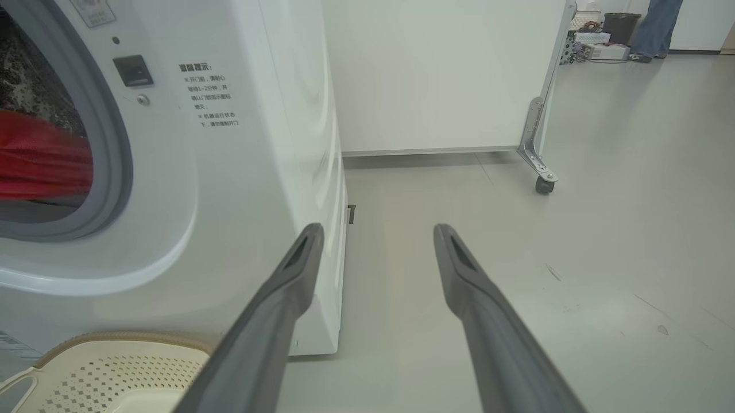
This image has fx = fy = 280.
Operator: Calculate the distance from the washing machine @ <258, 172> to the basket @ <109, 367>. Roughly is fine.
Robot: About 17 inches.
Operator: In the actual world, point <393, 69> is how far from the castor @ <542, 183>? Roughly is fine.
Robot: About 20 inches.
Operator: Compare the basket @ <109, 367> with point <657, 88>: which one is closer to the camera?
Robot: The basket @ <109, 367>.
Operator: Distance between point <440, 136> and point <247, 159> please
Roughly is fine.
Robot: About 29 inches.
Operator: Which one is closer up, the washing machine @ <258, 172> or the castor @ <542, 183>?
Robot: The washing machine.
